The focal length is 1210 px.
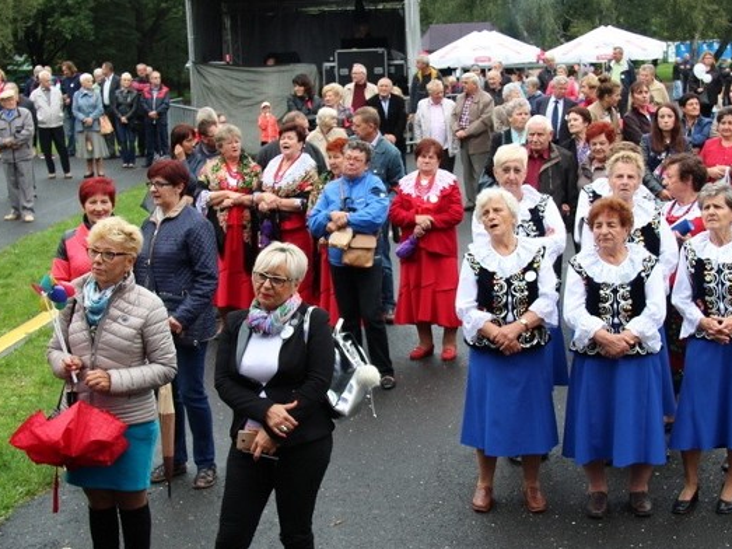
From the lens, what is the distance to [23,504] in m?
7.04

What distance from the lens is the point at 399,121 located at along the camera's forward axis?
1647 cm

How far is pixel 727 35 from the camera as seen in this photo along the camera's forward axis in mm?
49584

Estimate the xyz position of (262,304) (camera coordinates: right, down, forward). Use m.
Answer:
(-0.44, 0.13, 5.12)

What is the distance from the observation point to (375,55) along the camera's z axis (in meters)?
23.3

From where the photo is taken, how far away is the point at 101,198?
6.94 meters

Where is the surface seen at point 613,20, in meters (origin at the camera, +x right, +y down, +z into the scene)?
(10.16, -10.42, 49.65)

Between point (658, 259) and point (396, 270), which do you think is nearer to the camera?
point (658, 259)

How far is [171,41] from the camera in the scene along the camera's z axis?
52887 mm

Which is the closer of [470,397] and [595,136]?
[470,397]

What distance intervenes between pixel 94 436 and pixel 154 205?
290 cm

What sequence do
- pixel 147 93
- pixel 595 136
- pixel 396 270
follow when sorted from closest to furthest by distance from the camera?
1. pixel 595 136
2. pixel 396 270
3. pixel 147 93

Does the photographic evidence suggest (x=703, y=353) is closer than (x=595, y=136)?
Yes

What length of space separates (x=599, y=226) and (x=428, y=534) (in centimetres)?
185

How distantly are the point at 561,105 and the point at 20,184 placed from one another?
760 centimetres

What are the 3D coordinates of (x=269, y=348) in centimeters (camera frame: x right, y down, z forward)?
(-41, 31, 511)

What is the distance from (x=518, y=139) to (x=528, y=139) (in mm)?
3097

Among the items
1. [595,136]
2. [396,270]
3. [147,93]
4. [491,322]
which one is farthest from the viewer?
[147,93]

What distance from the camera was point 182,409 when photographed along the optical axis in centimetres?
726

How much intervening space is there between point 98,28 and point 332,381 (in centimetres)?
4690

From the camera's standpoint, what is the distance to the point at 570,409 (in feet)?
21.5

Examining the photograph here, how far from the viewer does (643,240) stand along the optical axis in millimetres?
7044

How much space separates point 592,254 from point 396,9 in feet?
64.8
